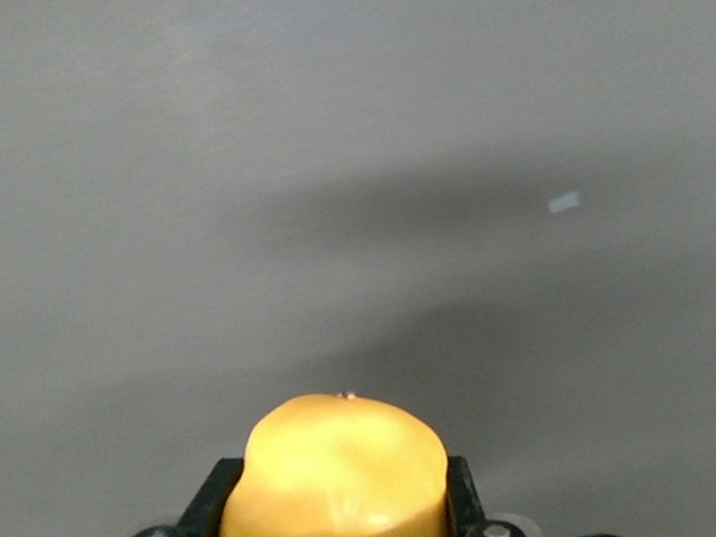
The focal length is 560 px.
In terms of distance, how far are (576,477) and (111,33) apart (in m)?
0.297

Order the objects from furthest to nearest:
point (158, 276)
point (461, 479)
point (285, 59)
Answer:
point (158, 276) → point (285, 59) → point (461, 479)

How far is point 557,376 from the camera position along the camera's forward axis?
0.880 ft

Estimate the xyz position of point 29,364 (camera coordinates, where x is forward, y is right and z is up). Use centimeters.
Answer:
(25.7, -15.0, -4.4)

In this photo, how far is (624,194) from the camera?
0.247 meters

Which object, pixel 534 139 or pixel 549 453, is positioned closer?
pixel 534 139

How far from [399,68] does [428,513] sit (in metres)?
0.173

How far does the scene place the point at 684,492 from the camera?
11.37 inches

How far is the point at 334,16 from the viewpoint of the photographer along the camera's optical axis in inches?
8.87

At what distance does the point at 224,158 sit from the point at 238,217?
0.99 inches

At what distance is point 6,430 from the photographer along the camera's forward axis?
265mm

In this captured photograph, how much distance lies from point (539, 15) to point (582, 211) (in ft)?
0.276

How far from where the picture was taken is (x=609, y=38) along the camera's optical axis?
0.230 meters

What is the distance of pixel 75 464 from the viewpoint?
271mm

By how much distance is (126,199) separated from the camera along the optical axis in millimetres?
240

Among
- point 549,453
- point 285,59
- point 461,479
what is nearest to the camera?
point 461,479

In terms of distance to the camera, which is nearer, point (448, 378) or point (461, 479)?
point (461, 479)

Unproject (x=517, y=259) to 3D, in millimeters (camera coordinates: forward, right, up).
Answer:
(253, 73, 4)

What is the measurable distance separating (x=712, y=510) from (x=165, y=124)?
1.112 ft

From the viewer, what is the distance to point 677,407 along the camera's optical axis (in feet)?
0.903

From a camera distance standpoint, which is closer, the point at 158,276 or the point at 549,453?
the point at 158,276

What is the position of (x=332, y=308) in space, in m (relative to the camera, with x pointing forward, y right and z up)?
(0.256, -0.011, -0.018)

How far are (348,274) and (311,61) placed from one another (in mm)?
90
